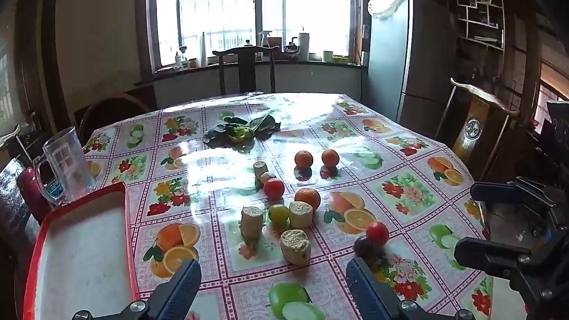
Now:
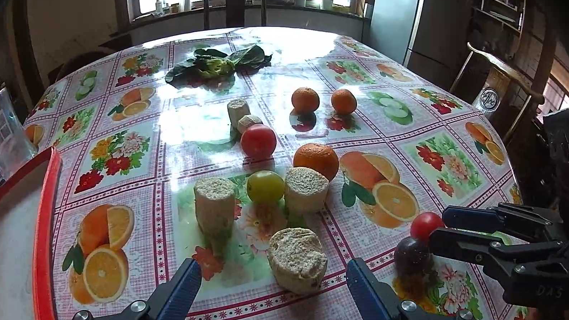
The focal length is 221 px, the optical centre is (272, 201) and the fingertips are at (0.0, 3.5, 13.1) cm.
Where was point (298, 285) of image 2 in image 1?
[295, 257]
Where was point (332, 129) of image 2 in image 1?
[321, 178]
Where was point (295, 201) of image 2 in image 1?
[295, 220]
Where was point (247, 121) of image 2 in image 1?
[266, 176]
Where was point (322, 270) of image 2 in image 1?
[307, 248]
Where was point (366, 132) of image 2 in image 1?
[345, 178]
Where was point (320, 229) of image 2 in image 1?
[309, 234]
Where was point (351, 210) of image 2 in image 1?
[329, 225]
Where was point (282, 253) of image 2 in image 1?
[287, 240]
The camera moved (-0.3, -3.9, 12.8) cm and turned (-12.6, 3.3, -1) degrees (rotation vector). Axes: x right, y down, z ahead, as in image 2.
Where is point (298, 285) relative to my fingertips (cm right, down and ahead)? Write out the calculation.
Match in image 1: (295, 257)
Lens distortion: small
Corrected for the turn = (295, 257) rotated by (12.6, -3.3, 1) degrees = (281, 207)
Parallax in y = 207 − 285 = -78 px
Pixels from centre = 207 − 201 = 6 px
Depth = (focal length × move down − pixels from centre × move ahead) / parallax = (221 × (-3.9) − 6 × 12.8) / (-78) = (-861.9 − 76.8) / (-78) = -938.7 / (-78) = 12.0 cm
Right of the camera ≈ 1.5 cm
Down from the camera ≈ 4.8 cm
From the fingertips = (right, down, depth) − fingertips = (1.5, 4.8, 12.0) − (0.0, 3.5, 13.1) = (1.5, 1.3, -1.1) cm
Is that point where the fingertips would close? yes
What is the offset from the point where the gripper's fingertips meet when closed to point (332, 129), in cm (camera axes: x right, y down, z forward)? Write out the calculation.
Match in image 1: (321, 178)
Lens distortion: too large to triangulate
Depth by eye ≈ 23.7 cm
Right of the camera ≈ 6.8 cm
Down from the camera ≈ -8.2 cm
From the fingertips = (right, down, depth) − fingertips = (6.8, -8.2, 23.7) − (0.0, 3.5, 13.1) = (6.8, -11.7, 10.6) cm
Is that point where the fingertips would close? no
